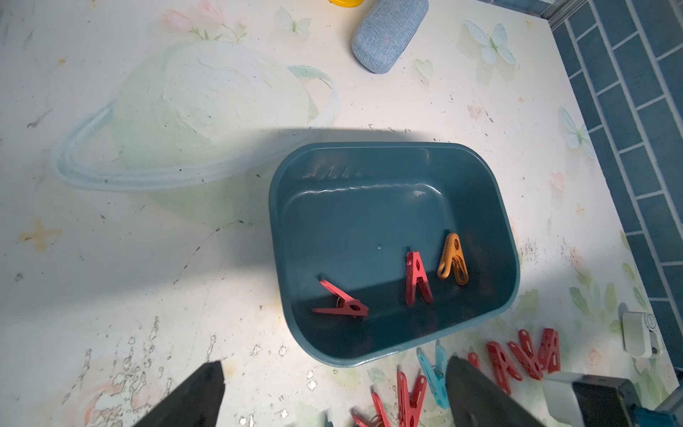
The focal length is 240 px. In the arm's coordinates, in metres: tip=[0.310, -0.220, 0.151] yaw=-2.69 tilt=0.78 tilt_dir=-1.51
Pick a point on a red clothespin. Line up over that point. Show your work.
Red clothespin: pixel (416, 276)
Spot straight below the gripper: (295, 333)
Gap right in the image ~ 0.143 m
Gap up in the image ~ 0.040 m
Image right, in the arm's axes = (cos(yaw), sin(yaw)) = (cos(-2.69), sin(-2.69)) = (-0.900, -0.436)
Image up, in the arm's axes = (-sin(yaw), cos(yaw)) = (0.436, -0.900)
Move = gap right * image right + gap up * image up = 0.143 * (-0.900, -0.436) + 0.040 * (0.436, -0.900) = (-0.111, -0.098) m
Goal = tip + move = (0.310, -0.220) + (-0.111, -0.098) = (0.199, -0.318) m
Length of the move = sqrt((-0.111)**2 + (-0.098)**2) = 0.148 m
Lined up before the move (within 0.02 m)? 0.148 >= 0.02, so no
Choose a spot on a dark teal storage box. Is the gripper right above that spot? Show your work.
Dark teal storage box: pixel (364, 202)
Spot straight below the gripper: (295, 333)
Gap right in the image ~ 0.087 m
Gap up in the image ~ 0.118 m
Image right, in the arm's axes = (cos(yaw), sin(yaw)) = (cos(-2.69), sin(-2.69)) = (-0.900, -0.436)
Image up, in the arm's axes = (-sin(yaw), cos(yaw)) = (0.436, -0.900)
Move = gap right * image right + gap up * image up = 0.087 * (-0.900, -0.436) + 0.118 * (0.436, -0.900) = (-0.027, -0.144) m
Goal = tip + move = (0.310, -0.220) + (-0.027, -0.144) = (0.283, -0.364) m
Length of the move = sqrt((-0.027)**2 + (-0.144)**2) = 0.147 m
Lined up (within 0.02 m)? 0.147 >= 0.02, so no
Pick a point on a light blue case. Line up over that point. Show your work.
Light blue case: pixel (382, 36)
Spot straight below the gripper: (295, 333)
Gap right in the image ~ 0.102 m
Gap up in the image ~ 0.308 m
Image right, in the arm's axes = (cos(yaw), sin(yaw)) = (cos(-2.69), sin(-2.69)) = (-0.900, -0.436)
Image up, in the arm's axes = (-sin(yaw), cos(yaw)) = (0.436, -0.900)
Move = gap right * image right + gap up * image up = 0.102 * (-0.900, -0.436) + 0.308 * (0.436, -0.900) = (0.042, -0.322) m
Goal = tip + move = (0.310, -0.220) + (0.042, -0.322) = (0.352, -0.542) m
Length of the move = sqrt(0.042**2 + (-0.322)**2) = 0.325 m
Lined up before the move (within 0.02 m)? 0.325 >= 0.02, so no
